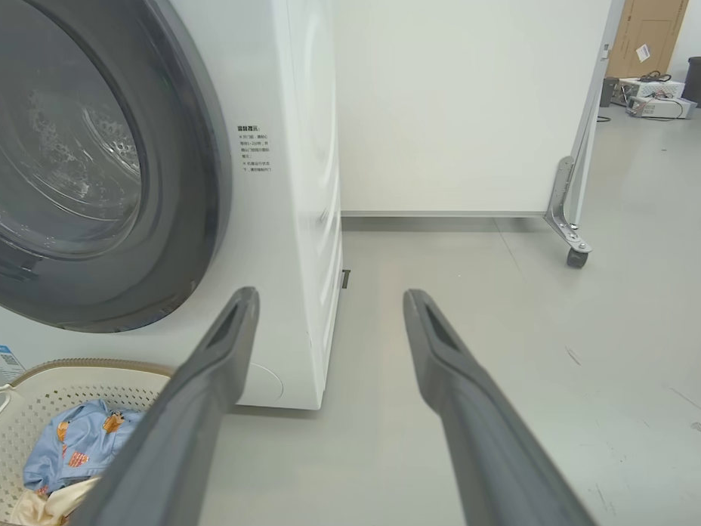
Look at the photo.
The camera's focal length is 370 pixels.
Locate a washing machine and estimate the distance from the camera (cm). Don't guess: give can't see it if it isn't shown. (302, 220), 41 centimeters
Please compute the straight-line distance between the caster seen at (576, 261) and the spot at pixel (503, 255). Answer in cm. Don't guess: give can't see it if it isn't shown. 16 centimeters
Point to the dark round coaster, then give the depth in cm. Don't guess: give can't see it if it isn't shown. can't see it
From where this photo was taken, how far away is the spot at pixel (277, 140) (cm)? 34 centimeters
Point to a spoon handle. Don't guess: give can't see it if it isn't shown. can't see it
